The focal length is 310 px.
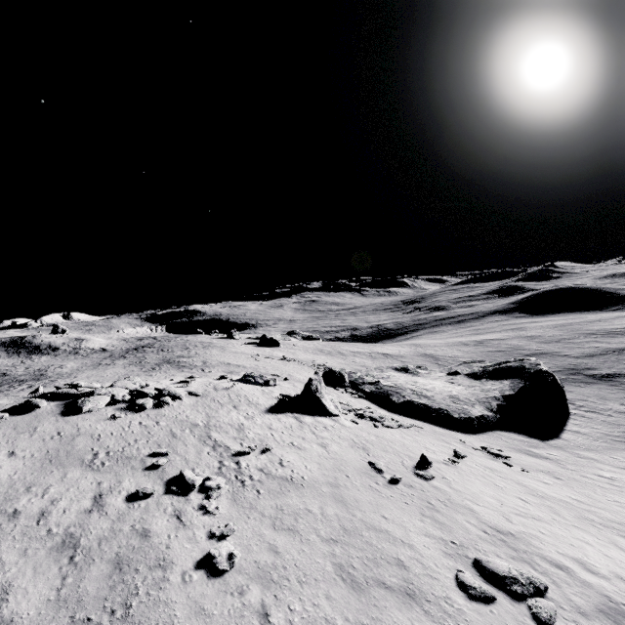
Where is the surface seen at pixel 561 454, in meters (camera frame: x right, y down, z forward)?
(18.71, 10.70, 23.53)

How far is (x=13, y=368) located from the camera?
173 feet

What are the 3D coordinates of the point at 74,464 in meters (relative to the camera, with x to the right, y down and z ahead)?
(-9.84, 6.28, 12.93)

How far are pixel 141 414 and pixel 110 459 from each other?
4529 millimetres

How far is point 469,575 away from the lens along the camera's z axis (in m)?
10.1

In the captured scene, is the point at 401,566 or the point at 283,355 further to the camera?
the point at 283,355

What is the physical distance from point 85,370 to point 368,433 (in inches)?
1651

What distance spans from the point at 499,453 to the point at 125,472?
22.9 metres

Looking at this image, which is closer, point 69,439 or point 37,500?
point 37,500

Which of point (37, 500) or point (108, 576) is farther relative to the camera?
point (37, 500)

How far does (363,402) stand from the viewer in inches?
1265

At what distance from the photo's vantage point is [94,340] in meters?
78.6

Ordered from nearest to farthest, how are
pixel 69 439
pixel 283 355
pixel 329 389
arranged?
pixel 69 439 → pixel 329 389 → pixel 283 355

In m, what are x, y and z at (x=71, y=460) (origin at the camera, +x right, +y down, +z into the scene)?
(-10.10, 6.21, 13.11)

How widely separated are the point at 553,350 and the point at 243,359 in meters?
60.6

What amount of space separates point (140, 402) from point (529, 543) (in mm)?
20168

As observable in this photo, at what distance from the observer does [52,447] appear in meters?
13.6

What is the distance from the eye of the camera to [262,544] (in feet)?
34.3

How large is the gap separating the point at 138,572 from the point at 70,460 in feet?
22.1

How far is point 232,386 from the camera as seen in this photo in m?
25.8

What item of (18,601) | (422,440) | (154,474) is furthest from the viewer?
(422,440)

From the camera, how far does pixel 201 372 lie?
36.1 metres

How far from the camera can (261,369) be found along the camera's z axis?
40.5 metres
